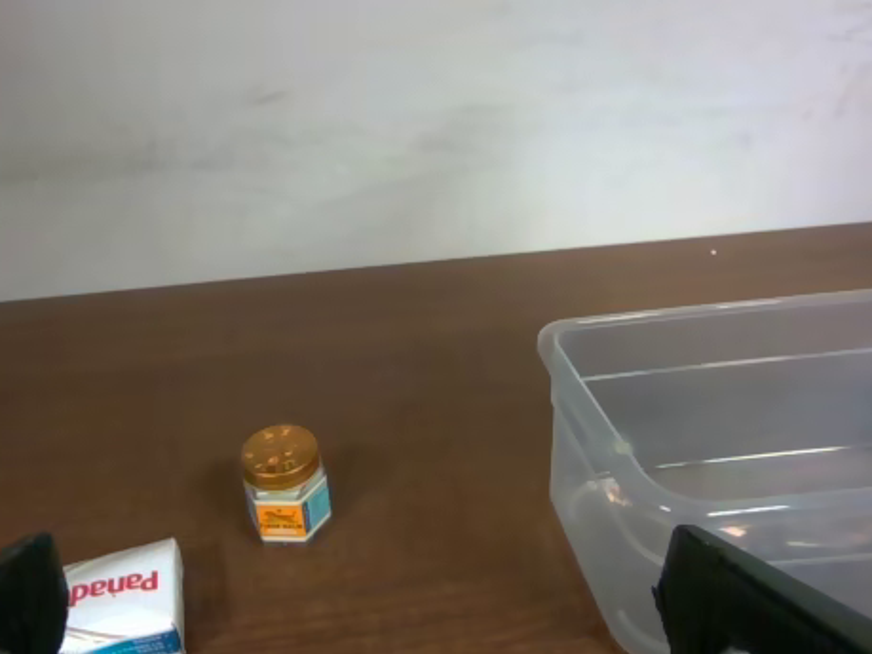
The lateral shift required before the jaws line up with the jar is 4.3 cm left.
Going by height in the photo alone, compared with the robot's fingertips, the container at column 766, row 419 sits higher.
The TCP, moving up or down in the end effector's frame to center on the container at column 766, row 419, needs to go 10.7 cm down.
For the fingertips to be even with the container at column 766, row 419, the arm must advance 20.4 cm.
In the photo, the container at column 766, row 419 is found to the right of the gripper.
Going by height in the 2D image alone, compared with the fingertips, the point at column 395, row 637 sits lower.
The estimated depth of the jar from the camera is 29.8 cm.
